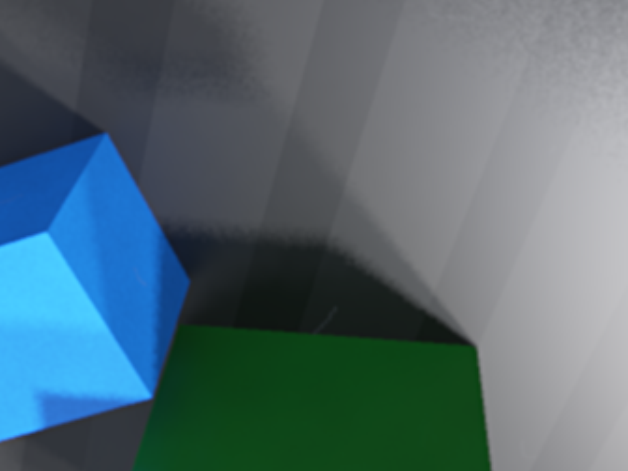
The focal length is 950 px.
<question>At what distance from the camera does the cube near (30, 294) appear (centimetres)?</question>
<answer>That's 14.1 centimetres.</answer>
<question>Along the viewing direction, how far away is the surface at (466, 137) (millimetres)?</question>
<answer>157 millimetres.</answer>
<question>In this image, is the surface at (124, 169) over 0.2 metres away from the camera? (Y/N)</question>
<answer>N</answer>
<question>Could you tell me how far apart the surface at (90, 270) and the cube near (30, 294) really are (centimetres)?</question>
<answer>I'd say 0.9 centimetres.</answer>
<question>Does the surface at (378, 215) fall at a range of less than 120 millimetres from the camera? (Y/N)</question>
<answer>N</answer>
